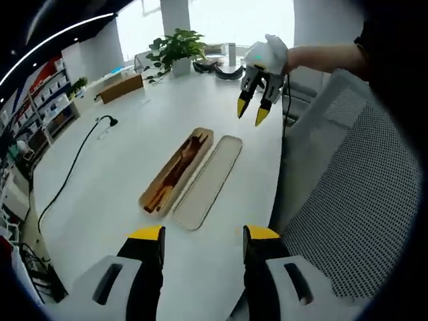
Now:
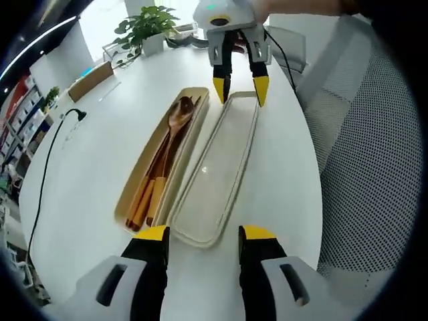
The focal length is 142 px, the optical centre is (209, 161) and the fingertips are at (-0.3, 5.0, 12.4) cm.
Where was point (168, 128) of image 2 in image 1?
[180, 156]
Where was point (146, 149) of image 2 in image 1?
[165, 167]
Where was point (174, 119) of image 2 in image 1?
[185, 152]
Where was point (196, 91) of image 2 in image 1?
[205, 131]
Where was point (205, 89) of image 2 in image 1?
[211, 131]
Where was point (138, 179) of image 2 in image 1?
[156, 184]
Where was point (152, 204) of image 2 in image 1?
[162, 200]
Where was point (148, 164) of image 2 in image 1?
[164, 177]
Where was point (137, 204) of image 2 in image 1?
[153, 198]
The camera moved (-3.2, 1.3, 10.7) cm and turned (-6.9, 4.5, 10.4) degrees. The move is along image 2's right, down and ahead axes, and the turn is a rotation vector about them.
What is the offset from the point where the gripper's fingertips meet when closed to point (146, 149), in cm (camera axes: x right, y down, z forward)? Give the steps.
Match in image 1: (165, 167)
Lens distortion: too large to triangulate
Estimated depth: about 16.4 cm
Right of the camera: about -7.8 cm
Down from the camera: about -1.5 cm
Offset = (right, down, depth) - fingertips = (-7.8, -1.5, 16.4) - (-0.3, 5.0, 12.4) = (-7.5, -6.5, 4.0) cm
Would closing now pinch that exact spot? no
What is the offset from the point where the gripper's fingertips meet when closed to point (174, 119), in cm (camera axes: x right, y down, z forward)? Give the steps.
Match in image 1: (185, 152)
Lens distortion: too large to triangulate
Estimated depth: about 18.8 cm
Right of the camera: about -4.8 cm
Down from the camera: about -5.9 cm
Offset = (right, down, depth) - fingertips = (-4.8, -5.9, 18.8) - (-0.3, 5.0, 12.4) = (-4.5, -10.9, 6.4) cm
Would closing now pinch that exact spot? no
